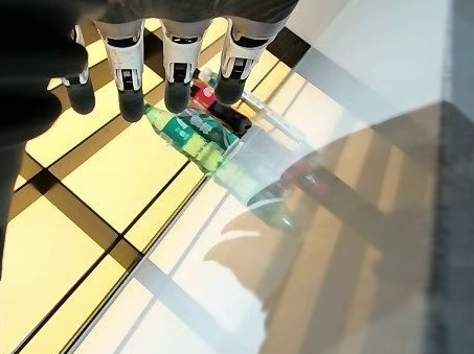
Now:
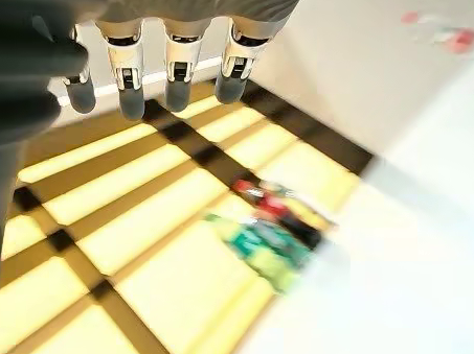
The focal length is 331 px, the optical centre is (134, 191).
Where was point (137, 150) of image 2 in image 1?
hidden
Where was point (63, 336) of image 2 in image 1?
out of view
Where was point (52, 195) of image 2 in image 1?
out of view
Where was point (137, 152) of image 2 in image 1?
hidden
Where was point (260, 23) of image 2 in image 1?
on the gripper
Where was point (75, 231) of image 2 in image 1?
out of view
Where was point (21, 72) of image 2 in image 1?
on the gripper
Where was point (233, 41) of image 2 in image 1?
on the gripper
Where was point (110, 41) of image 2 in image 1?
on the gripper
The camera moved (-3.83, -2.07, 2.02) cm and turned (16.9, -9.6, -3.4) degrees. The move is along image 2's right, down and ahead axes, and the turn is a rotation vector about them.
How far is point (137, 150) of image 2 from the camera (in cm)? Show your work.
In image 1: hidden, so can't triangulate
Depth ≈ 95.9 cm
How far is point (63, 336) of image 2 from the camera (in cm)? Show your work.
In image 1: out of view, so can't triangulate
Depth ≈ 56.3 cm
